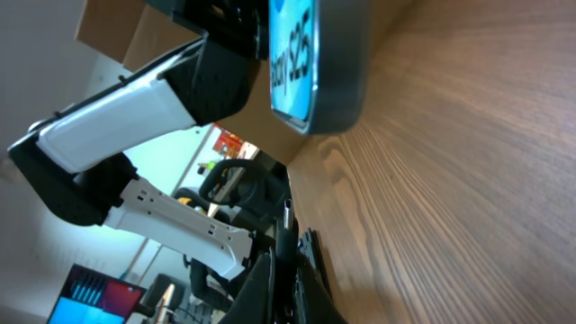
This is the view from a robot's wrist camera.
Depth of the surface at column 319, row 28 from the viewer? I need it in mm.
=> Its depth is about 33 millimeters.
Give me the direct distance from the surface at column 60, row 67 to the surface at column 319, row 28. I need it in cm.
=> About 279.7 centimeters apart.
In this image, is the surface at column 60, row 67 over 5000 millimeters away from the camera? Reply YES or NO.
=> NO
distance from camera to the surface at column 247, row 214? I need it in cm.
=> Approximately 226.4 centimeters.
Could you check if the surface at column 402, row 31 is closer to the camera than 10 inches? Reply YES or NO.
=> NO
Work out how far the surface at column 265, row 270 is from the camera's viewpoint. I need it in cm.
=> Close to 7.9 centimeters.
